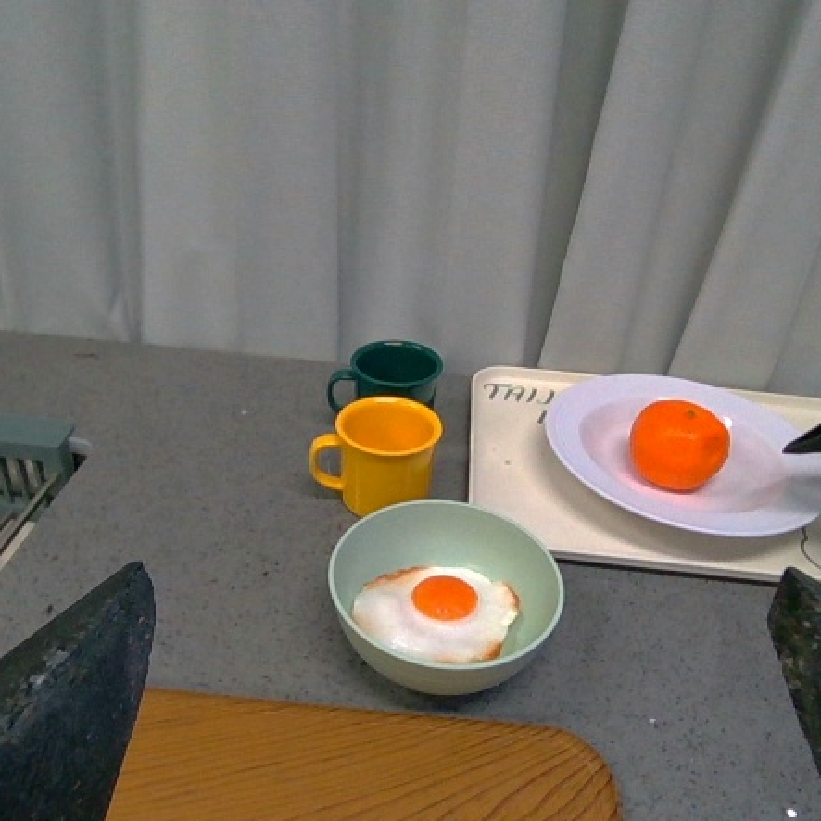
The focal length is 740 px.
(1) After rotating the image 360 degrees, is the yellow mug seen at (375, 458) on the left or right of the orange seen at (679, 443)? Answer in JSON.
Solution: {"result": "left"}
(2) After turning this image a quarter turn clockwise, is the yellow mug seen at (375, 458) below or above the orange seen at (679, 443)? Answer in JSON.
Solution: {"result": "above"}
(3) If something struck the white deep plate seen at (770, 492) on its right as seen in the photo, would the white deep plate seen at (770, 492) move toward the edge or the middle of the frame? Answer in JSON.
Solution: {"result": "the middle"}
